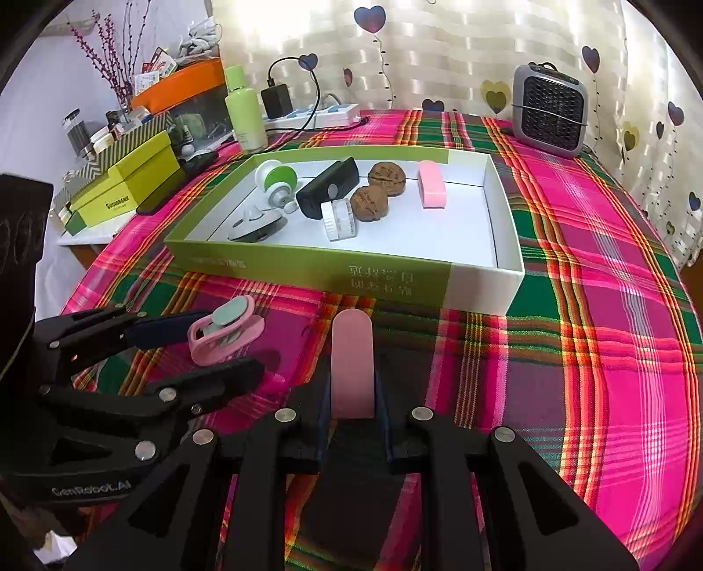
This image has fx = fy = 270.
(1) quick one: in the image, would the green-and-white box @ column 423, row 251 go down or up to get to the pink clip @ column 215, row 345?
Solution: Down.
(2) For the green-and-white box @ column 423, row 251 to end up at the pink clip @ column 215, row 345, does it shift right or left?
Solution: Left.
(3) In the wrist camera image, does the pink clip @ column 215, row 345 need to be moved right or left to be at the white cap @ column 340, row 226?
Solution: Right.
(4) Suppose the fingers open to 4.1 centimetres. Is the white cap @ column 340, row 226 narrow enough to slip between them? Reply YES or NO.
Solution: YES.
(5) relative to the white cap @ column 340, row 226, is the pink clip @ column 215, row 345 down or up in the photo
Solution: Down.
